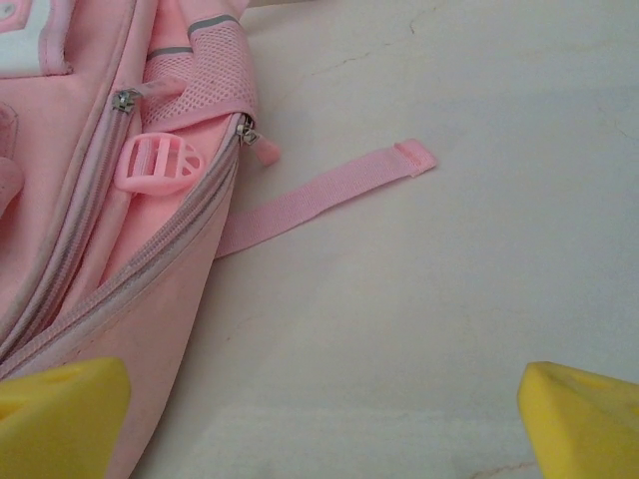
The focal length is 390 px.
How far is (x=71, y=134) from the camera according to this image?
181 mm

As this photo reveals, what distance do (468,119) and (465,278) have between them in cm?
11.8

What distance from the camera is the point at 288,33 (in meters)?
0.35

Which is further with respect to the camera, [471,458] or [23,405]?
[471,458]

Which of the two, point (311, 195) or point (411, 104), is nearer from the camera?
point (311, 195)

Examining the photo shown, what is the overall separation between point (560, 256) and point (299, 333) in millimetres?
123

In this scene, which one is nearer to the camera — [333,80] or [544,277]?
[544,277]

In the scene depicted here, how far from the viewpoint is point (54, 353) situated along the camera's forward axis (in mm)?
122

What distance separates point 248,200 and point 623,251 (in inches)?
7.35

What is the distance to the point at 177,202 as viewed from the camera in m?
0.19

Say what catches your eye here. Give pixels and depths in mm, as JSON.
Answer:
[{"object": "loose strap", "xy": [319, 195], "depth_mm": 220}]

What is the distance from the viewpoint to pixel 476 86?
263mm

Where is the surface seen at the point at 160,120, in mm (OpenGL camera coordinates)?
(-86, 65, -213)

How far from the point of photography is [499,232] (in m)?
0.19

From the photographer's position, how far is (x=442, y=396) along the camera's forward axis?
0.479 ft

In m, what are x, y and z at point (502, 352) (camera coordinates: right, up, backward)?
(0.074, -0.045, -0.153)

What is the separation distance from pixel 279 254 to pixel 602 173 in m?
0.17

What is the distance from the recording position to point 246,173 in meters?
0.24
